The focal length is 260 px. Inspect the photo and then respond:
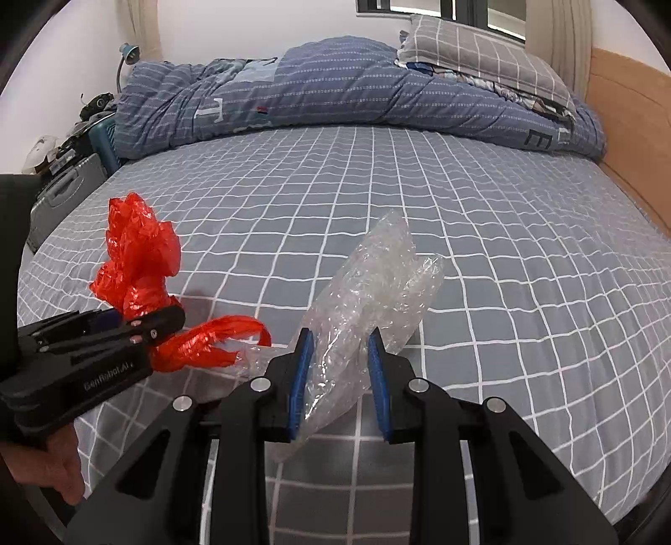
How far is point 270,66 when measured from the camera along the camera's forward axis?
60.2 cm

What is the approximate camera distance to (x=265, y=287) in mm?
254

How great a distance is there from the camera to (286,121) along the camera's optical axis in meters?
0.697

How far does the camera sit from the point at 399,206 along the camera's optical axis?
0.356m

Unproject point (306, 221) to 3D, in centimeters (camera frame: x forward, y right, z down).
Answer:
(33.4, -4.6, -6.8)

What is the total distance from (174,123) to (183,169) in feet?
1.079

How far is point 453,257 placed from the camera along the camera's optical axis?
273 mm

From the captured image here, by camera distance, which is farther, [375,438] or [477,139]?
[477,139]

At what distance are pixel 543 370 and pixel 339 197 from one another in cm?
35.0

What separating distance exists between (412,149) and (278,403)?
24.44 inches

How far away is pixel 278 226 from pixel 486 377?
0.293 metres

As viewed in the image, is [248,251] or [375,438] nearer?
[375,438]

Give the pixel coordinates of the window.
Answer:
(440,7)

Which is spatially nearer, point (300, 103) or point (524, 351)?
point (524, 351)

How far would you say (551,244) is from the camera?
0.281 m

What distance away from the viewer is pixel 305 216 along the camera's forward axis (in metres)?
0.344

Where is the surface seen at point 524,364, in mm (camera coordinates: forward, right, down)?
(177, 164, 82)

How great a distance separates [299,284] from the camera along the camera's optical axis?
25.5 cm
